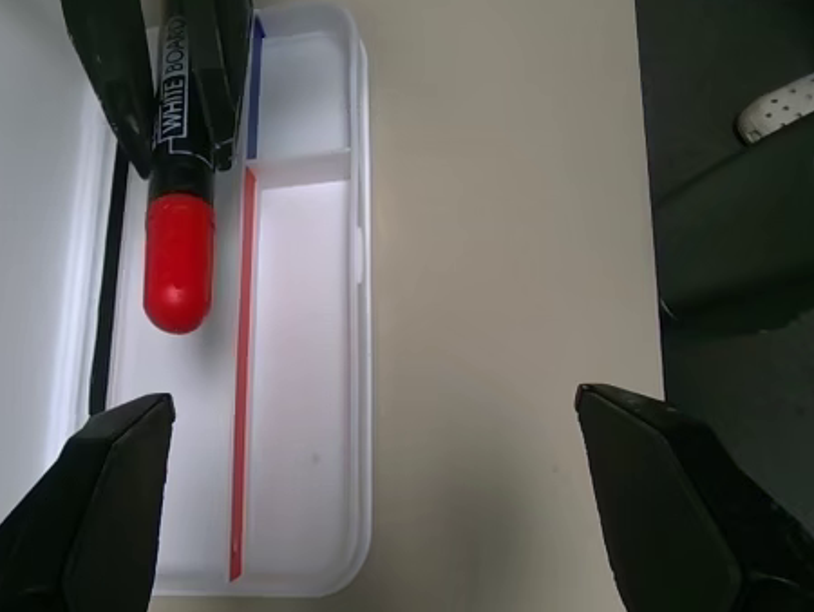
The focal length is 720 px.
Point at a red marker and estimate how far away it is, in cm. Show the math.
Pixel: (179, 218)
Opposite edges: (176, 334), (188, 42)
Apparent span = sqrt((188 - 176)**2 + (334 - 42)**2) = 292 px
Real span ~ 8.3 cm
Distance from the camera = focal length * real span / apparent span = 720 * 8.3 / 292 = 20.5 cm
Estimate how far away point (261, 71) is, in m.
0.253
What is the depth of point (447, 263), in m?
0.223
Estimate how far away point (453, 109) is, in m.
0.238
